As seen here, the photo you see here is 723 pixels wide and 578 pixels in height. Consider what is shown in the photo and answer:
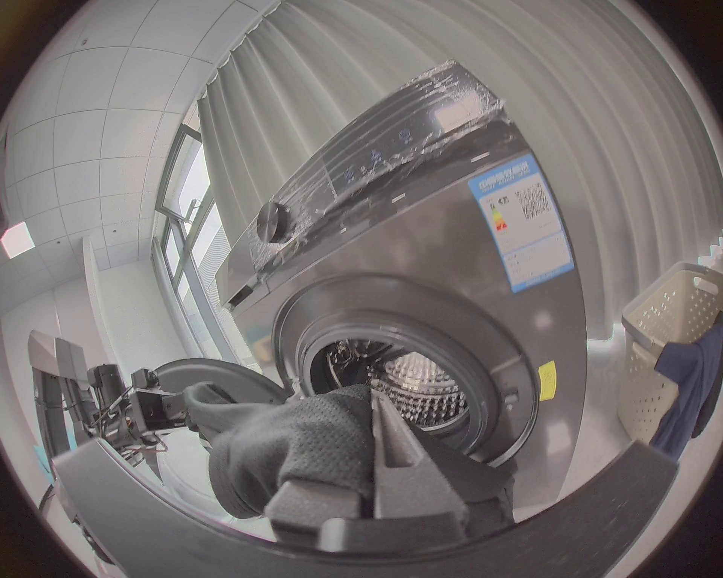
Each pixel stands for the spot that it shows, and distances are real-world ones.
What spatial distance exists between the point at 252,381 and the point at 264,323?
120 mm

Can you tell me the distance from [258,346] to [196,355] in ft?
11.399

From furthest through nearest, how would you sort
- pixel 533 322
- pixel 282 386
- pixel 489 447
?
pixel 282 386 → pixel 489 447 → pixel 533 322

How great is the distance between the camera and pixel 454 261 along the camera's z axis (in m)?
0.170

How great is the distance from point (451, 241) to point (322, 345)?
22.8cm

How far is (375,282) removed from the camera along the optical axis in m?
0.221

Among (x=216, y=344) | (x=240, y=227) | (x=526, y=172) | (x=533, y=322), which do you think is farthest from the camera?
(x=216, y=344)

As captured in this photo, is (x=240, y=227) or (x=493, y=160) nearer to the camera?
(x=493, y=160)

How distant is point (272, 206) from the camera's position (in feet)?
0.757

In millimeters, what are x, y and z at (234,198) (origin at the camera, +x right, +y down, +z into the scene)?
(-794, -562, 1015)

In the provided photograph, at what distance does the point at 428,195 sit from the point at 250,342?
17.53 inches

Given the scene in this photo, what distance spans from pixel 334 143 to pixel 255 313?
1.038 ft

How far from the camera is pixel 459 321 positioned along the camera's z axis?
192mm

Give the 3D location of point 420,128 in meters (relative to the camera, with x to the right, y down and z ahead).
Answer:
(0.051, -0.142, 0.138)

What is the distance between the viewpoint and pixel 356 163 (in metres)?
0.176

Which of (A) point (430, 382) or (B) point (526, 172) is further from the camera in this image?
(A) point (430, 382)

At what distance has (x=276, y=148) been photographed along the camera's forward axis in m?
0.792

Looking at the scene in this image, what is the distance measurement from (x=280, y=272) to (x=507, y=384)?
0.333 metres

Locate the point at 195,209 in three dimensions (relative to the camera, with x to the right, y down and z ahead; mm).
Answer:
(-1851, -887, 1671)

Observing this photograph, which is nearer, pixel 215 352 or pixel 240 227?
pixel 240 227

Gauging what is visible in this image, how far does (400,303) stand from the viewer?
0.218 meters

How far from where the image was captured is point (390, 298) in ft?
0.725

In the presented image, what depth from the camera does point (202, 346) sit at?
98.28 inches
